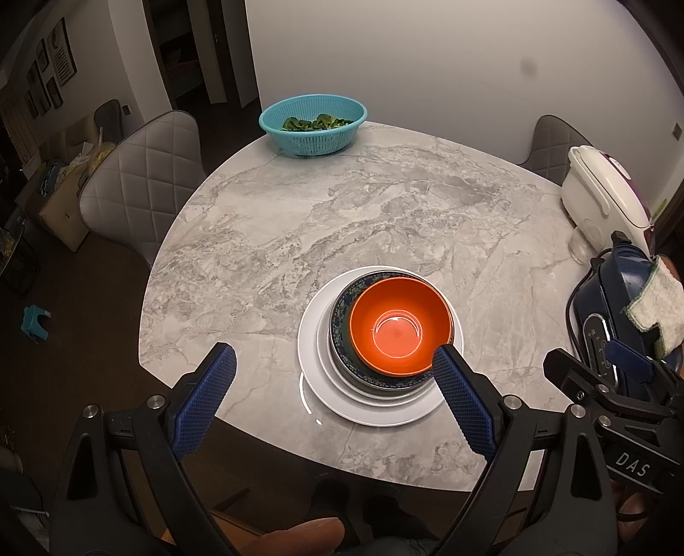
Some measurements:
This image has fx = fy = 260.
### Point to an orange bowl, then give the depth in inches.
(399, 327), 12.1 in

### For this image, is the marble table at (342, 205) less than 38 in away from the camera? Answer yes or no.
yes

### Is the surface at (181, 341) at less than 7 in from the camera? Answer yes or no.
no

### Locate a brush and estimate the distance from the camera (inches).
I'd need a view that shows the brush, and this one doesn't.

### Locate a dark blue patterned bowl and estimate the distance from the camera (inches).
(342, 324), 11.5 in

